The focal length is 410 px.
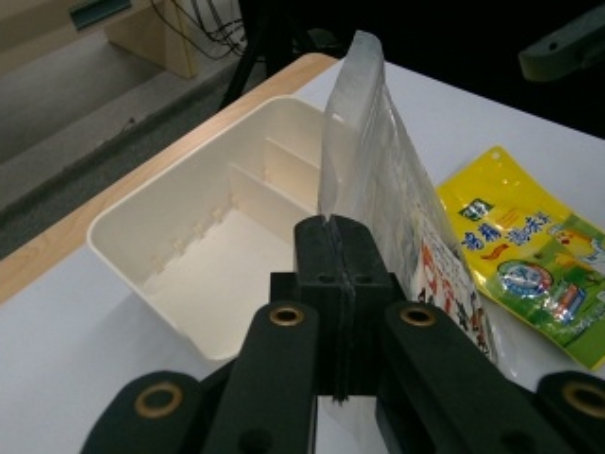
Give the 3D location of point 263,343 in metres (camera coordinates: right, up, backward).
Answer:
(-0.006, -0.018, -0.065)

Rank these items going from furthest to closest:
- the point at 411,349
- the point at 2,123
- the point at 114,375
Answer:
the point at 2,123 → the point at 114,375 → the point at 411,349

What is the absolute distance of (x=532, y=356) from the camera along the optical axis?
33.1 cm

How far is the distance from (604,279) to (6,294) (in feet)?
1.758

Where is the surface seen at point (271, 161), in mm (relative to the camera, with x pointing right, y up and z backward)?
(-32, 67, -419)

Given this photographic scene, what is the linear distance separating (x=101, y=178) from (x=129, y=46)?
79.0 centimetres

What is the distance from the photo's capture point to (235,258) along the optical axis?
385 millimetres

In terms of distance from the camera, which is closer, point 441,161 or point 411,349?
point 411,349

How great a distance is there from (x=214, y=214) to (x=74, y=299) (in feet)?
0.487

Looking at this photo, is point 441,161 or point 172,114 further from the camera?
point 172,114

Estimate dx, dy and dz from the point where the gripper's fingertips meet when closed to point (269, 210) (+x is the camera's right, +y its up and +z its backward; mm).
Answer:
(-36, 21, -265)

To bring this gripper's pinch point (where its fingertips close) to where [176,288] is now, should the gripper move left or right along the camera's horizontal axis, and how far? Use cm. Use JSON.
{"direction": "left", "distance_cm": 11.9}

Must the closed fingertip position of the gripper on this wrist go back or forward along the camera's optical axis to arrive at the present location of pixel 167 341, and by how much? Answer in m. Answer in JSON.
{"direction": "forward", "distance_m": 0.224}

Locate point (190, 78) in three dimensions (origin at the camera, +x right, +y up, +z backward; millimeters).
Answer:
(-466, 614, -1668)

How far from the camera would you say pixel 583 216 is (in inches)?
16.45

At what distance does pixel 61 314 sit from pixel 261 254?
0.186 m

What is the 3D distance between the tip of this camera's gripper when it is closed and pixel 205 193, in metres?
0.286

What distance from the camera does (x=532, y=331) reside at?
0.345 m

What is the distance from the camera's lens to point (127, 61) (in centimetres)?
175.6

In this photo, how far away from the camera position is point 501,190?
42.7cm

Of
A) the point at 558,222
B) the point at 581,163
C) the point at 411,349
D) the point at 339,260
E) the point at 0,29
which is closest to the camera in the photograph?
the point at 411,349

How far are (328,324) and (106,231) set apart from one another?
277mm

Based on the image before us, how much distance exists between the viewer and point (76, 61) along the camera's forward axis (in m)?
1.763

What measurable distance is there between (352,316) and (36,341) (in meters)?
0.356

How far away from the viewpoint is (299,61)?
0.646 m

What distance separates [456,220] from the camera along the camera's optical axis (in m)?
0.404

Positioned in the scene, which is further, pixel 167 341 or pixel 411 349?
pixel 167 341
